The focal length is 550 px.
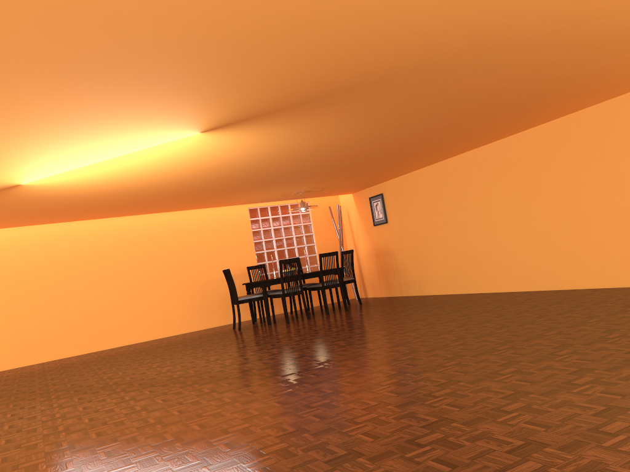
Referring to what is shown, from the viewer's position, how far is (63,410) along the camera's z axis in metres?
3.57

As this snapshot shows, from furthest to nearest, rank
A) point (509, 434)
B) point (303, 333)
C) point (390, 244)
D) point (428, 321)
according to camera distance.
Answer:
1. point (390, 244)
2. point (303, 333)
3. point (428, 321)
4. point (509, 434)

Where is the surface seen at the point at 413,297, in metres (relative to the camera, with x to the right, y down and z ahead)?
(1.37, 0.86, 7.64)

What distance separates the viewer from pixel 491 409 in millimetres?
2144

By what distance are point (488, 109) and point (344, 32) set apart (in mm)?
2420

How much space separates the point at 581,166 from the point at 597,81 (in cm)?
125

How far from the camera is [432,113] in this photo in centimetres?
437

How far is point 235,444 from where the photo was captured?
2.24 m

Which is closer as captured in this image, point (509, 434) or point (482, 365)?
point (509, 434)

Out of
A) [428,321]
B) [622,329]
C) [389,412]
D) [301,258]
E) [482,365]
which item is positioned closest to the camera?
[389,412]

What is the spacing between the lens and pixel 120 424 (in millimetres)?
2910

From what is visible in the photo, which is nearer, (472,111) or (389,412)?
(389,412)

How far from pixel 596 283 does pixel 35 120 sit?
496cm

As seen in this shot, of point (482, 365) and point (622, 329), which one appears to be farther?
point (622, 329)

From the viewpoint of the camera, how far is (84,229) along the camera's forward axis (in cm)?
740

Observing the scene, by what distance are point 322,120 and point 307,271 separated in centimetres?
385

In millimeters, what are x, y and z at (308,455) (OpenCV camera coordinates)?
(-23, 788, 1956)

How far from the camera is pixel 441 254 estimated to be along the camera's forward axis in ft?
23.6

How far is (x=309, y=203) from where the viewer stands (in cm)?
903

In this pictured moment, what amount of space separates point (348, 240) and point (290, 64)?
21.3 ft

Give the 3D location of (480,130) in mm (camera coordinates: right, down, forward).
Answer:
(1633, -1043, 5393)

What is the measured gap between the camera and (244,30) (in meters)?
2.34

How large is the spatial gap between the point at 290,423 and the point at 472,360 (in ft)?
3.90
